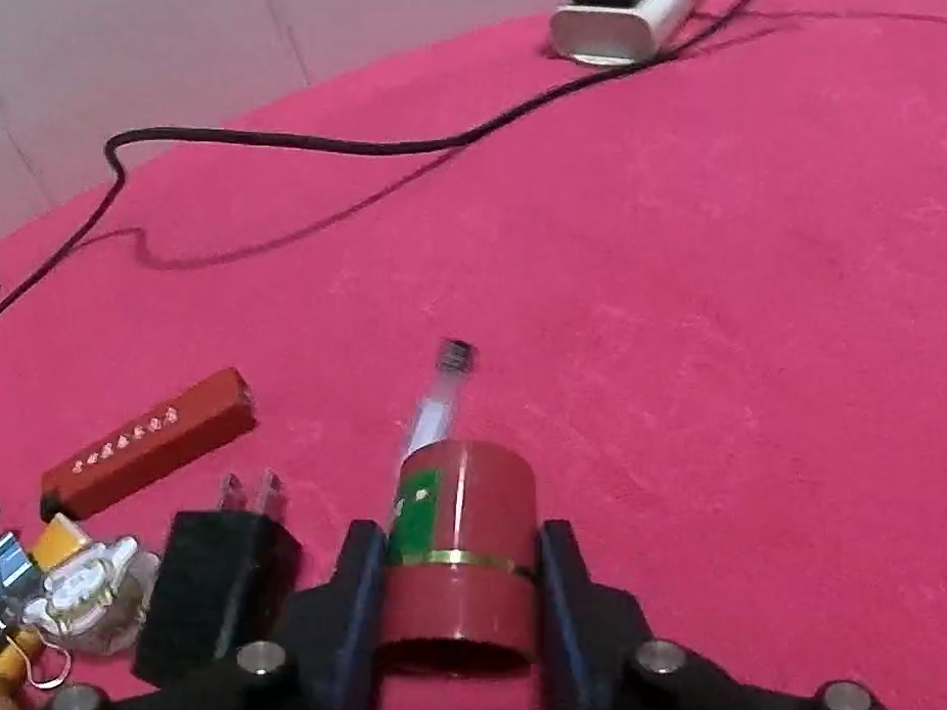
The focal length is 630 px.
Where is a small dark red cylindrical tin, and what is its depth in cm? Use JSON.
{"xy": [462, 603], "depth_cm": 10.1}
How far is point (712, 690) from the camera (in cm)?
6.9
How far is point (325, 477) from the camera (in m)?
0.159
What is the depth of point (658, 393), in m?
0.151
